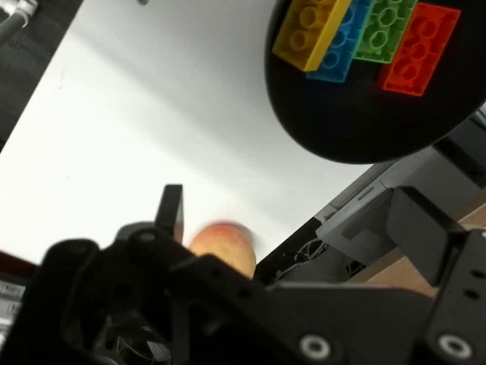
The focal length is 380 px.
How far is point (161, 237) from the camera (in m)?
0.114
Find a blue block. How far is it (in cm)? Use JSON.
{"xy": [341, 44], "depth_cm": 27.1}
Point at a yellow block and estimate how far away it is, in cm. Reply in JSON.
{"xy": [309, 27], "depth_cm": 25.0}
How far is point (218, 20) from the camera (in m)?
0.294
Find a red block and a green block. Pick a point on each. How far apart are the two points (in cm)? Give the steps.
Red block: at (422, 47), depth ≈ 27.6 cm
Green block: at (385, 27), depth ≈ 27.0 cm
Offset across the image ≈ 3.2 cm
Depth offset = 27.6 - 27.0 = 0.6 cm
Straight-line distance = sqrt(offset across the image^2 + depth offset^2) = sqrt(3.2^2 + 0.6^2) = 3.3 cm
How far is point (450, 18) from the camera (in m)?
0.269
